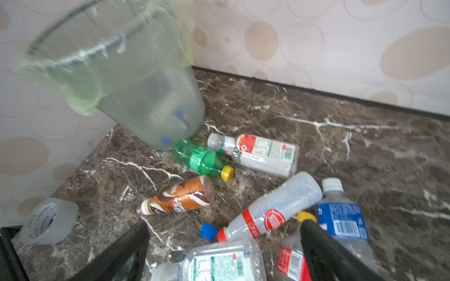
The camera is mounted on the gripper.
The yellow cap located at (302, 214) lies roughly 23.4 centimeters from the fingertips.
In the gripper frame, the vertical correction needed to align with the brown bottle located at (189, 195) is 14.2 centimeters down.
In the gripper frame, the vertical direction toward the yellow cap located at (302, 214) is down.
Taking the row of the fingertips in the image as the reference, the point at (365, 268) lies below it.
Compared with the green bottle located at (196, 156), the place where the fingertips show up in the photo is lower.
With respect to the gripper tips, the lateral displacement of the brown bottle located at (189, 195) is 6.9 centimeters left.
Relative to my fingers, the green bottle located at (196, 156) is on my left.
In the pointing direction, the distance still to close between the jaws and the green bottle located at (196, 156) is 23.6 centimeters.
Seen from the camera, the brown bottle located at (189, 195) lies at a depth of 30.9 centimeters.
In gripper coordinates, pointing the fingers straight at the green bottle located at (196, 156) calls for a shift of 6.5 centimeters left and 10.1 centimeters down.
